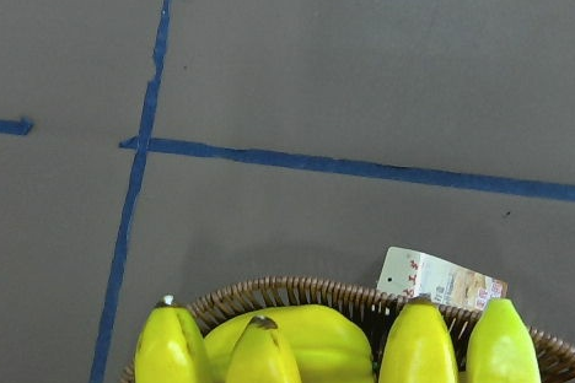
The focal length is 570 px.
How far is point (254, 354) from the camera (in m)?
0.257
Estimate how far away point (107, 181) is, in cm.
39.4
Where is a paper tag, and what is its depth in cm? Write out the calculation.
Pixel: (410, 274)
Edges: (383, 268), (506, 293)
Size in the image = sqrt((506 - 383)^2 + (293 - 268)^2) = 126 px
Real size ≈ 7.3 cm
Distance from the camera = focal length * real size / size in the image = 570 * 7.3 / 126 = 33.0 cm
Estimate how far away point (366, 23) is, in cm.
38.1
